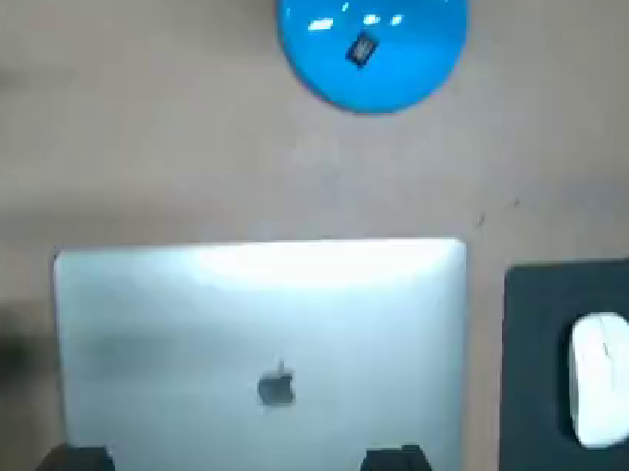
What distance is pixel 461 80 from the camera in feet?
1.492

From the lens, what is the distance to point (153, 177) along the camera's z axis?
0.408 metres

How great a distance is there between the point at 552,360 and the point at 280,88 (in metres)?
0.312

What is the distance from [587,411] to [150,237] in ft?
1.223

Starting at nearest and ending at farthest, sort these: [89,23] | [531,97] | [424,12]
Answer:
1. [89,23]
2. [424,12]
3. [531,97]

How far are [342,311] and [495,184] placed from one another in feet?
0.510

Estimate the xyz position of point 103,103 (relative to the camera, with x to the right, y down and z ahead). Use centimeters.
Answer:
(-14.4, -9.0, 39.7)

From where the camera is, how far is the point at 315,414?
0.445 m

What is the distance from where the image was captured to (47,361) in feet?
1.310

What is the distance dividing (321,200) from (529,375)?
230mm

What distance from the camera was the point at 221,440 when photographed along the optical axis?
1.411 feet

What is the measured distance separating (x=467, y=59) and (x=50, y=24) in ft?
0.976

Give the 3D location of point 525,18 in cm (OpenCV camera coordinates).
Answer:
(15.8, -16.3, 46.3)

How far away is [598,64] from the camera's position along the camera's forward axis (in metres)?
0.480

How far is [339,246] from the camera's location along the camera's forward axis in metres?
0.440

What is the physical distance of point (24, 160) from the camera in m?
0.387

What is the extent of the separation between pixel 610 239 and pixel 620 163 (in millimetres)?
61

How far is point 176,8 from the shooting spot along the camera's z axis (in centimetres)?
40.3

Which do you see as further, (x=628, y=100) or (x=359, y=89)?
(x=628, y=100)

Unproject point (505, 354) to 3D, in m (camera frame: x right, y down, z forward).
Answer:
(0.156, 0.097, 0.482)

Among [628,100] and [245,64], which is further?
[628,100]

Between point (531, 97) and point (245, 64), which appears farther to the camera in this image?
point (531, 97)

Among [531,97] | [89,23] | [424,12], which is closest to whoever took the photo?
[89,23]
